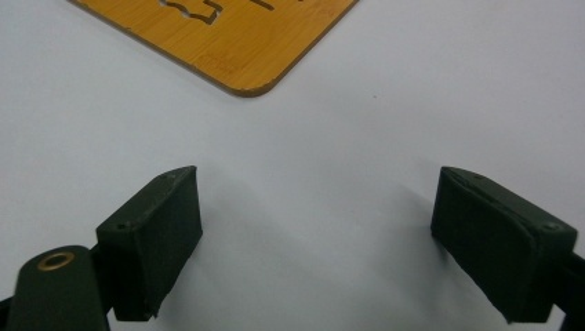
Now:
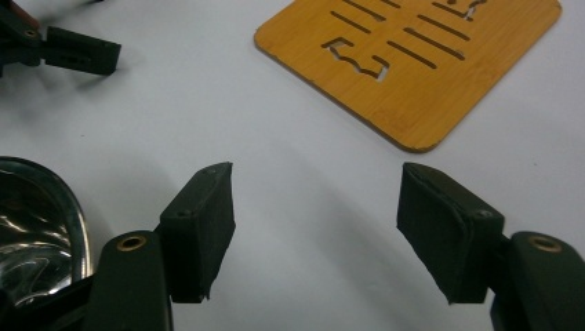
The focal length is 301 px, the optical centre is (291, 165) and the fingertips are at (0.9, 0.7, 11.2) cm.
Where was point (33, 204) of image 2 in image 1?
out of view
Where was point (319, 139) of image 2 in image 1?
[133, 93]
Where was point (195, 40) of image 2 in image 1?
out of view
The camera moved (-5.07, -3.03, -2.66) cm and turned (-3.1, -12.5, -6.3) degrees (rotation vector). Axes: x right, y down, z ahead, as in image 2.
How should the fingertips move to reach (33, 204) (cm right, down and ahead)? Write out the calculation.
Same point in image 1: out of view, so can't triangulate
Estimated depth ≈ 14.4 cm
Right of the camera ≈ -12.5 cm
Down from the camera ≈ 1.9 cm
Offset = (right, down, depth) - fingertips = (-12.5, 1.9, 14.4) - (0.9, 0.7, 11.2) = (-13.4, 1.2, 3.2) cm
Would closing now pinch that exact spot? no
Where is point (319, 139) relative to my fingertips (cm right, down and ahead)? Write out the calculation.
Same point in image 1: (133, 93)
Lens distortion: small
Without the rotation = (133, 93) rotated by (3.1, 12.5, 6.3) degrees = (216, 70)
Disparity in x = 216 - 319 = -103 px
Pixels from centre = 216 - 291 = -75 px
Depth = (focal length · move right - pixels from centre · move ahead) / disparity = (301 · (-5.07) - (-75) · (-2.66)) / (-103) = (-1526.07 - 199.5) / (-103) = -1725.57 / (-103) = 16.8 cm
Right of the camera = (x - centre x) · depth / focal length = (319 - 291) · 16.8 / 301 = 1.6 cm
Down from the camera = (y - centre y) · depth / focal length = (139 - 165) · 16.8 / 301 = -1.5 cm
Offset = (right, down, depth) - fingertips = (1.6, -1.5, 16.8) - (0.9, 0.7, 11.2) = (0.7, -2.2, 5.6) cm
Would closing now pinch that exact spot? no
